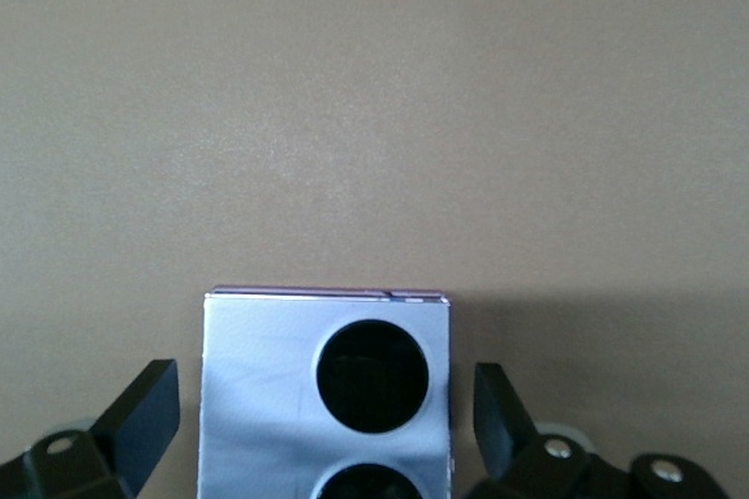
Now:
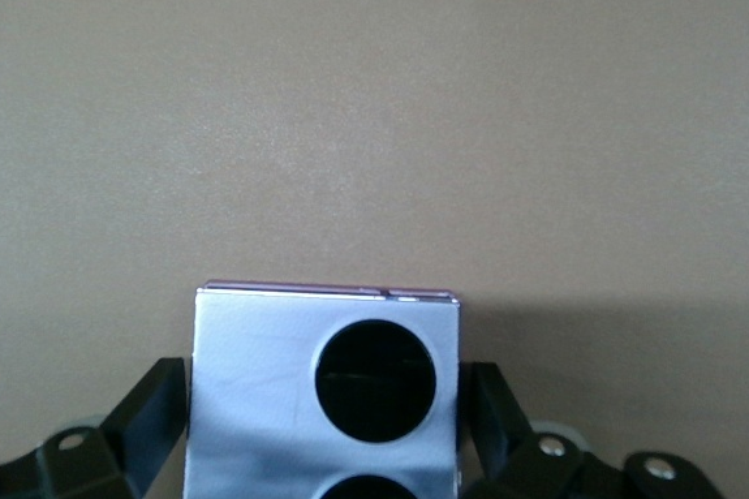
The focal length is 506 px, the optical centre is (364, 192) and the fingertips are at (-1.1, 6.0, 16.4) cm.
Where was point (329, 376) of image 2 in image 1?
[329, 372]
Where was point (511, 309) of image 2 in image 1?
[499, 306]
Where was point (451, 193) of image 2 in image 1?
[441, 198]
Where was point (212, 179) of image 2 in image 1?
[217, 189]
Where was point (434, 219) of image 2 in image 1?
[426, 223]
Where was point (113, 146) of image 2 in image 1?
[123, 160]
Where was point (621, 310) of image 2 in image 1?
[604, 305]
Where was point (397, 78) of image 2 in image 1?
[389, 90]
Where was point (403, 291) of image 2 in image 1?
[397, 292]
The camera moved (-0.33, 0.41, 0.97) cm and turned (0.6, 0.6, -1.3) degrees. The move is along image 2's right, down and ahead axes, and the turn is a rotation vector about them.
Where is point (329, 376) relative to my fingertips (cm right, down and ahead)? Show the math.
Match in image 1: (329, 372)
Lens distortion: small
With the camera's turn undone = (329, 372) rotated by (-0.6, -0.6, 1.3) degrees = (319, 377)
Disparity in x = 319 - 329 = -10 px
Pixels from centre = 319 - 364 = -45 px
Depth = (focal length * move right - pixels from centre * move ahead) / disparity = (506 * (-0.33) - (-45) * 0.97) / (-10) = (-166.98 - (-43.65)) / (-10) = -123.33 / (-10) = 12.3 cm
Right of the camera = (x - centre x) * depth / focal length = (329 - 364) * 12.3 / 506 = -0.9 cm
Down from the camera = (y - centre y) * depth / focal length = (376 - 192) * 12.3 / 506 = 4.5 cm
From the fingertips = (right, down, depth) - fingertips = (-0.9, 4.5, 12.3) - (-1.1, 6.0, 16.4) = (0.2, -1.5, -4.1) cm
Between the fingers? no
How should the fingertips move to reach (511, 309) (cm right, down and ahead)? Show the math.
Match in image 1: (499, 306)
Lens distortion: small
With the camera's turn undone = (499, 306) rotated by (-0.6, -0.6, 1.3) degrees = (491, 314)
Disparity in x = 491 - 511 = -20 px
Pixels from centre = 491 - 364 = 127 px
Depth = (focal length * move right - pixels from centre * move ahead) / disparity = (506 * (-0.33) - 127 * 0.97) / (-20) = (-166.98 - 123.19) / (-20) = -290.17 / (-20) = 14.5 cm
Right of the camera = (x - centre x) * depth / focal length = (511 - 364) * 14.5 / 506 = 4.2 cm
Down from the camera = (y - centre y) * depth / focal length = (309 - 192) * 14.5 / 506 = 3.4 cm
From the fingertips = (right, down, depth) - fingertips = (4.2, 3.4, 14.5) - (-1.1, 6.0, 16.4) = (5.3, -2.6, -1.9) cm
Between the fingers? no
